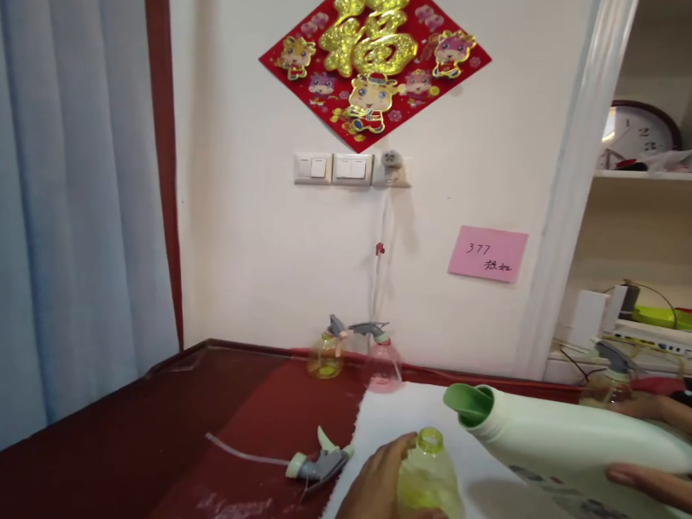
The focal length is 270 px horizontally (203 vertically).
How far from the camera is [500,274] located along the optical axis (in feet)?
1.760

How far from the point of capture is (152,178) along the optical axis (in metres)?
0.562

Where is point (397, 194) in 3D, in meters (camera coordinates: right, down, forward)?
(0.111, -0.183, 0.553)

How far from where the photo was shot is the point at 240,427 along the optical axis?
465 mm

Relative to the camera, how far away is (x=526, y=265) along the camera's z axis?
52.0cm

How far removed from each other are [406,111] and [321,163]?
0.213 m

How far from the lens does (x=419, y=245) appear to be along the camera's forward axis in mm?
571

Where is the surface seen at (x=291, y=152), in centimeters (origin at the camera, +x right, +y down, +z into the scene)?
(-11.2, -30.4, 59.1)

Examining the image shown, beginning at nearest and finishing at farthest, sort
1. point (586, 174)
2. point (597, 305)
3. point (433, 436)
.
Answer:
point (433, 436) → point (586, 174) → point (597, 305)

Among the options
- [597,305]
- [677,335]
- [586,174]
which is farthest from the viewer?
[677,335]

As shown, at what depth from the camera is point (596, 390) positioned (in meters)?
0.450

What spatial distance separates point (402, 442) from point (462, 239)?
450 mm

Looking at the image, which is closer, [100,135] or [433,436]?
[433,436]

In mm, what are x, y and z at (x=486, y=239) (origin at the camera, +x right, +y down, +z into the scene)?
(299, -57, 531)

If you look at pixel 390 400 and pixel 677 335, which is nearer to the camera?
pixel 390 400

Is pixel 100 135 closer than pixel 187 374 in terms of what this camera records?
Yes

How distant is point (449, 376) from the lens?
58.8 cm

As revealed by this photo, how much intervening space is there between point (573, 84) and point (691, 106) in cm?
59.5

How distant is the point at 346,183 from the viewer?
57.1cm

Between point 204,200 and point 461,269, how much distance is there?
624 mm

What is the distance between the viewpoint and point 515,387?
1.816 ft

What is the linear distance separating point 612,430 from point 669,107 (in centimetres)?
173.4

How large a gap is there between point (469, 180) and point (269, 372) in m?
0.703
